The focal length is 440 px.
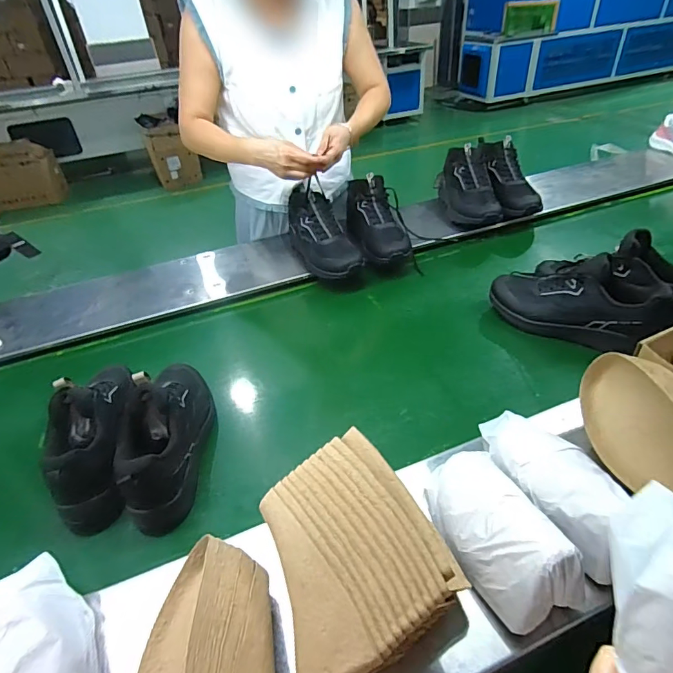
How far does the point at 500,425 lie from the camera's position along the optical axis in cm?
61.0

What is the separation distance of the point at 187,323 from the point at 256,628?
2.197ft

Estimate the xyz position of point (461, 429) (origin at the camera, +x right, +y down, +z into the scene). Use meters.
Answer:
(0.191, 0.141, 0.670)

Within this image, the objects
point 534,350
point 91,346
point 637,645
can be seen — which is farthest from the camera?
point 91,346

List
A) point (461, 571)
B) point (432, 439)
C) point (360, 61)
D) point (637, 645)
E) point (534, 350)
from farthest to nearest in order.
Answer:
1. point (360, 61)
2. point (534, 350)
3. point (432, 439)
4. point (461, 571)
5. point (637, 645)

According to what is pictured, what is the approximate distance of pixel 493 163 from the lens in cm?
116.9

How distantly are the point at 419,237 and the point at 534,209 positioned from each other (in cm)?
30.4

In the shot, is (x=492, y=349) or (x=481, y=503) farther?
(x=492, y=349)

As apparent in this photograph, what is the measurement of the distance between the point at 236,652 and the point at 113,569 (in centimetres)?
28.4

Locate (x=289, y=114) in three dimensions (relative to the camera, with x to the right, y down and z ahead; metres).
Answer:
(-0.107, -0.509, 1.009)

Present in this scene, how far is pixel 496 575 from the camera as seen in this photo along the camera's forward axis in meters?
0.448

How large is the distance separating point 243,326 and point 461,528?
62.1cm

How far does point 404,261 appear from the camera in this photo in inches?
39.42

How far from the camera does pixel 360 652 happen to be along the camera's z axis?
0.370 metres

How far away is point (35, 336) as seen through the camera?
36.65 inches

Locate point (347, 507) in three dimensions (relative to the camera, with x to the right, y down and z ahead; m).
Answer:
(0.011, 0.170, 0.437)

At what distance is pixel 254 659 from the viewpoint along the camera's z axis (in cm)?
38.2

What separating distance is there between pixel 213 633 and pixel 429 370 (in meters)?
0.526

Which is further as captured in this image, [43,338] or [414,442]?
[43,338]

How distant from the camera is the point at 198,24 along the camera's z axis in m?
0.899

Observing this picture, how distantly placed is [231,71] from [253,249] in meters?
0.406

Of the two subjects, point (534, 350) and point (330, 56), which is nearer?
point (534, 350)

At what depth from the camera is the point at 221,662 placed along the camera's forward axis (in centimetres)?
36.5
